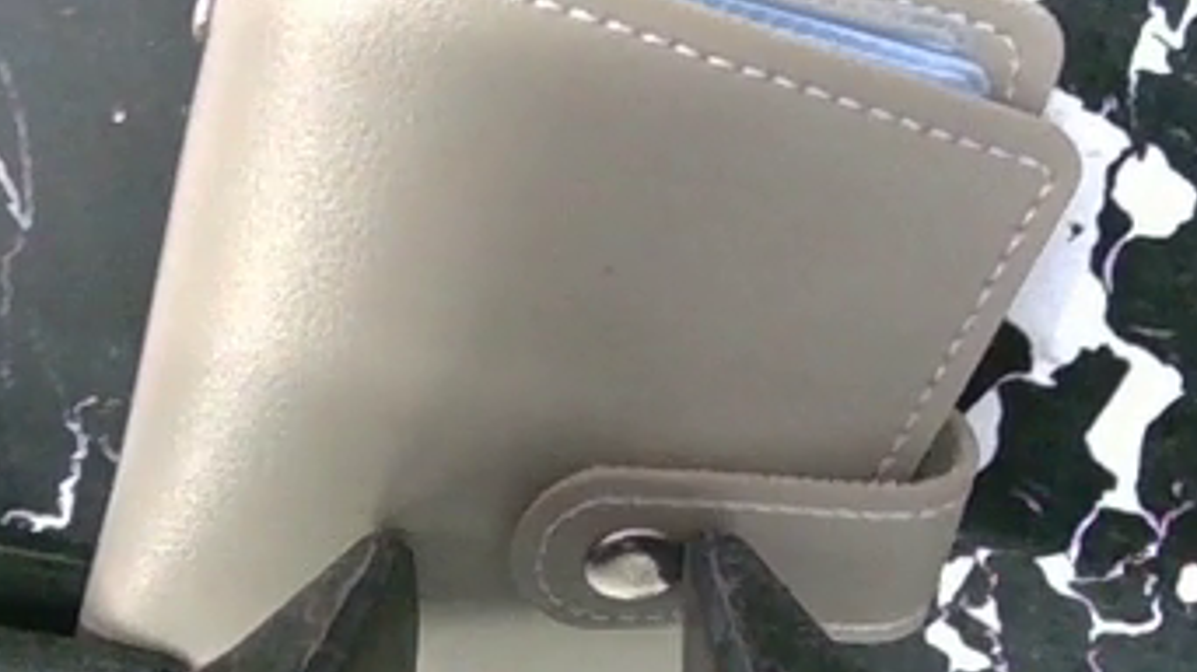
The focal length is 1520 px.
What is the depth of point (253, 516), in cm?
14.3
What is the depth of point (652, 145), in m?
0.125
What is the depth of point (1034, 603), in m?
0.166
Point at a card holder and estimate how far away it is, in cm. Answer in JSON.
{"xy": [621, 190], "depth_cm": 12.7}
